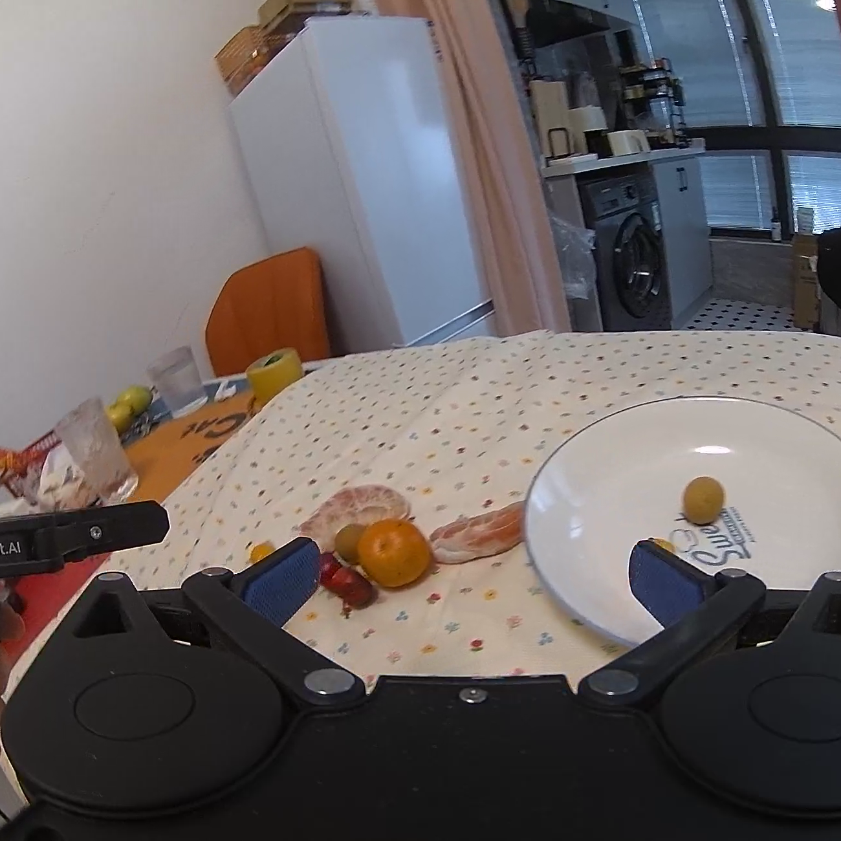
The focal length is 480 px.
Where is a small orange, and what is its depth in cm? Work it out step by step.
Position in the image: (392, 547)
Edges: (378, 522), (408, 583)
Span in the image = √((408 - 378)² + (583 - 522)²) = 68 px
True span ≈ 4.1 cm
Distance from the camera = focal length · true span / span in the image = 480 · 4.1 / 68 = 28.9 cm
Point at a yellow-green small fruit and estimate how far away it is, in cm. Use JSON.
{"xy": [704, 495], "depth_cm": 25.4}
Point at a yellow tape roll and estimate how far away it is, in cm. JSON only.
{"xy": [273, 372], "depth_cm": 61.0}
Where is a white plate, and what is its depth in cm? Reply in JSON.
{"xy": [805, 512], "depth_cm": 23.3}
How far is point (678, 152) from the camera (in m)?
1.909
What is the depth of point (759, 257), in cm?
219.3
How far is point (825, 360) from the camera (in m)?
0.384
